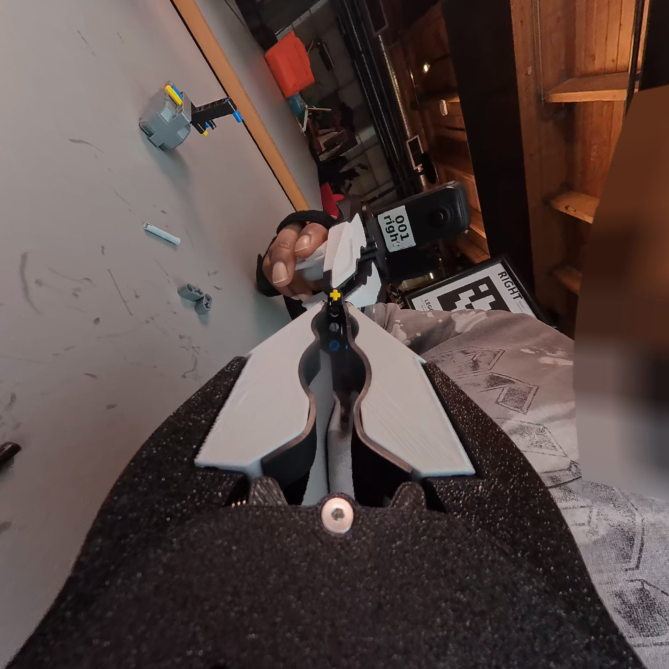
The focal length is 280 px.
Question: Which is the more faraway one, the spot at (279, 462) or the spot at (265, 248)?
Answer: spot at (265, 248)

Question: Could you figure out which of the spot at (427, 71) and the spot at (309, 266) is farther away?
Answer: spot at (427, 71)

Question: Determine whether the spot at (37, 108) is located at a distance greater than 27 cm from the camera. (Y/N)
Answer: N

